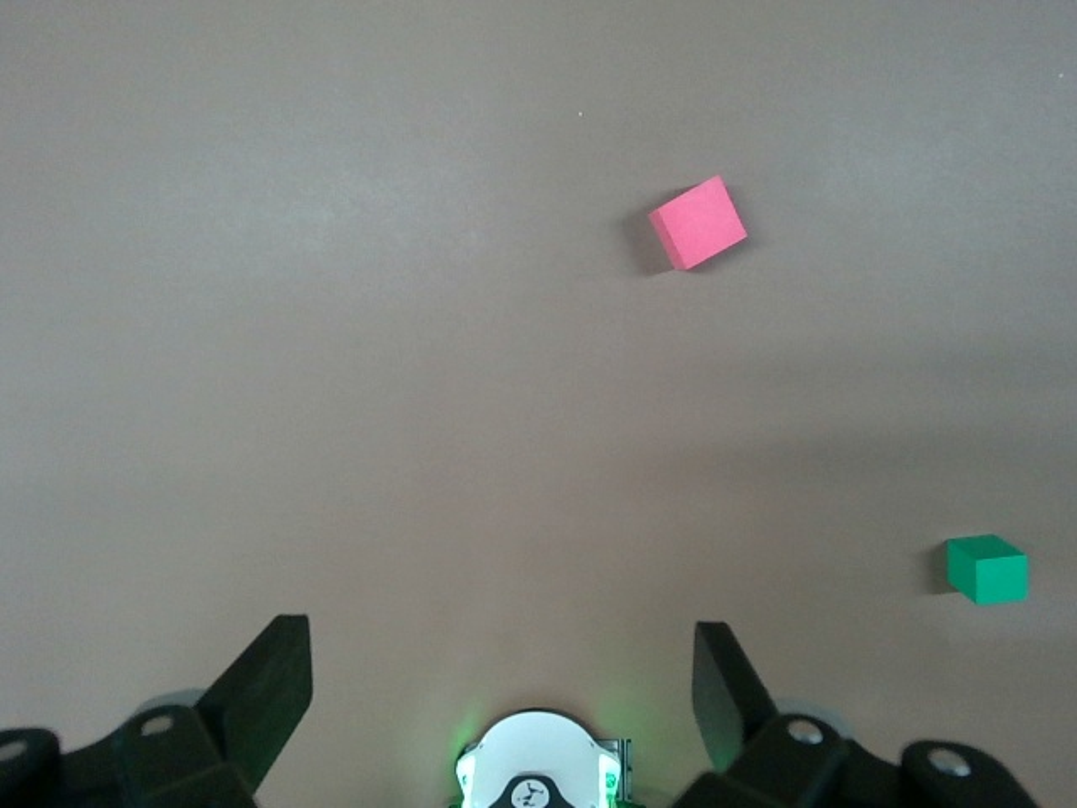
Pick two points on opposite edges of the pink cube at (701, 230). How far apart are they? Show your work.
Actual size ≈ 6.0 cm
Opposite edges: (683, 194), (714, 256)
Size in the image = √((714 - 683)² + (256 - 194)²) = 69 px
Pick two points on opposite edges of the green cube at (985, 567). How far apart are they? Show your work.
Actual size ≈ 6.8 cm
Opposite edges: (983, 536), (989, 605)
Size in the image = √((989 - 983)² + (605 - 536)²) = 69 px
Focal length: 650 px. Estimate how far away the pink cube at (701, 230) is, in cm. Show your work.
Distance from the camera = focal length × actual size / size in the image = 650 × 6.0 / 69 = 56.5 cm
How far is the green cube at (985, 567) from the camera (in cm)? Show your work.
Distance from the camera = focal length × actual size / size in the image = 650 × 6.8 / 69 = 64.1 cm
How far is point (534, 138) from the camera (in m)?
0.610
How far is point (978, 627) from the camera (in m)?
0.704
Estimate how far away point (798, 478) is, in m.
0.674
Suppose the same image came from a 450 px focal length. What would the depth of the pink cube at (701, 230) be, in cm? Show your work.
Distance from the camera = focal length × actual size / size in the image = 450 × 6.0 / 69 = 39.1 cm
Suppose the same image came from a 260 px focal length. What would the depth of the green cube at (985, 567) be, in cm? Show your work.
Distance from the camera = focal length × actual size / size in the image = 260 × 6.8 / 69 = 25.6 cm
